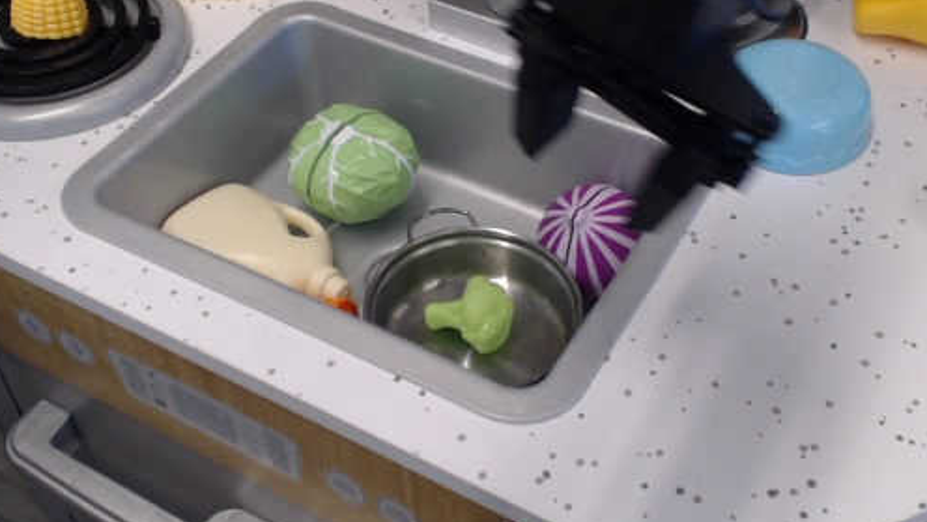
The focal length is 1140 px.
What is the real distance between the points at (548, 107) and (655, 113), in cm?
4.2
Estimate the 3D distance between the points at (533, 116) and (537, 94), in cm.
1.1
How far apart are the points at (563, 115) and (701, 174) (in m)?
0.07
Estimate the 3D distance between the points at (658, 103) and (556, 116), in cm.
5.0
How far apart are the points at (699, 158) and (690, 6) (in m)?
0.05
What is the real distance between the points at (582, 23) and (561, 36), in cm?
1.6
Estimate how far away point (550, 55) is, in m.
0.38
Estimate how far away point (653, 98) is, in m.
0.38
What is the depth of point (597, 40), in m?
0.37
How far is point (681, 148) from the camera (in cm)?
36.8
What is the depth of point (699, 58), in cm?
36.7
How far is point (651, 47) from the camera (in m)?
0.35
